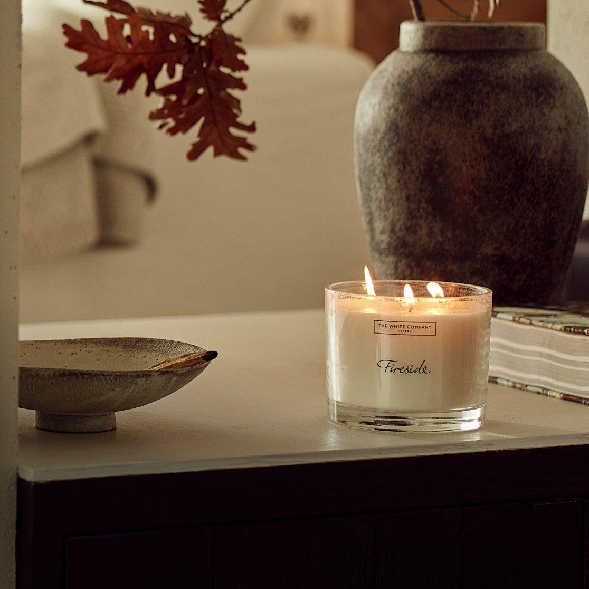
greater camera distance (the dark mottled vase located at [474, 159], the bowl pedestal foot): the dark mottled vase
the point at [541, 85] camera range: 1.6 meters
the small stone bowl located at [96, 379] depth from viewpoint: 1.3 meters
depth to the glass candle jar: 1.4 meters
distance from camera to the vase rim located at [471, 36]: 1.6 meters
